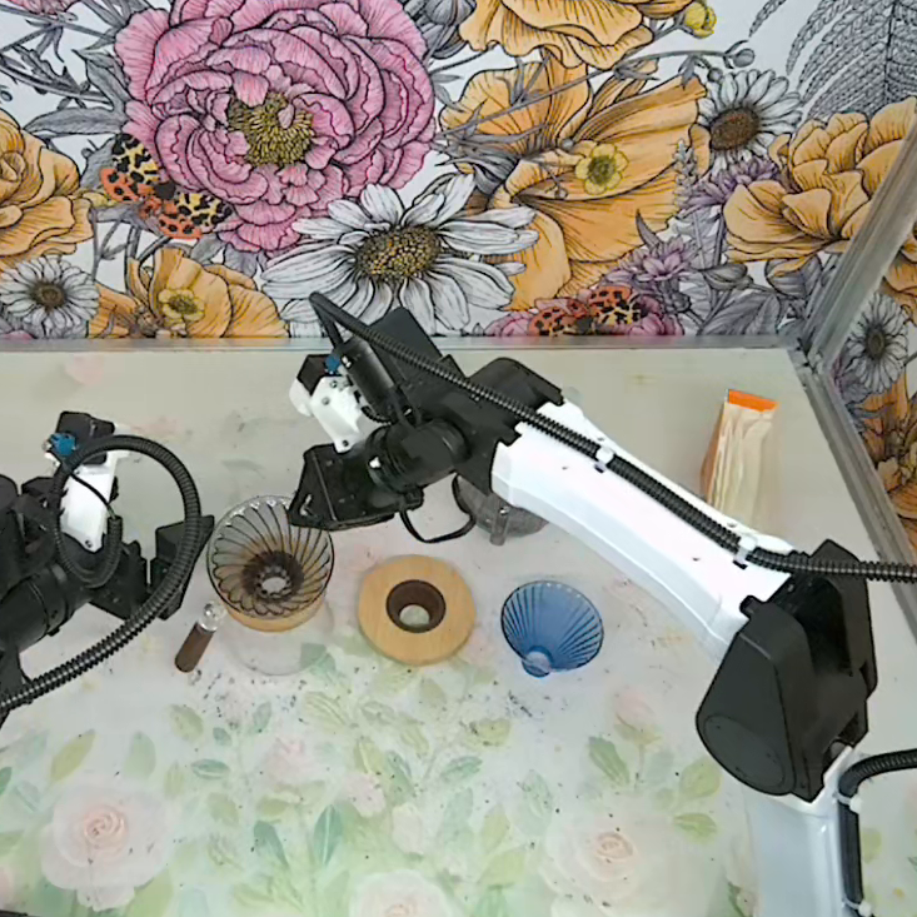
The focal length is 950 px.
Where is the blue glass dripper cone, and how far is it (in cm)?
(549, 627), 93.9 cm
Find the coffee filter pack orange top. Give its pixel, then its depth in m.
(737, 458), 1.015 m
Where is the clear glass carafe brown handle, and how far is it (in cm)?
(289, 648), 96.2 cm
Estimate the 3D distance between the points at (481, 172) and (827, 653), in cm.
68.9
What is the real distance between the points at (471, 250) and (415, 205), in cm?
10.0
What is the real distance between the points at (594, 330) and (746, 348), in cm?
19.8
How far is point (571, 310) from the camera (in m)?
1.252
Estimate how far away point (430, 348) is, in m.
0.686
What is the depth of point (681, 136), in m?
1.051
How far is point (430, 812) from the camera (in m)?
0.864
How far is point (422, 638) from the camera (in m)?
0.957
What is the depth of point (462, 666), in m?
0.951
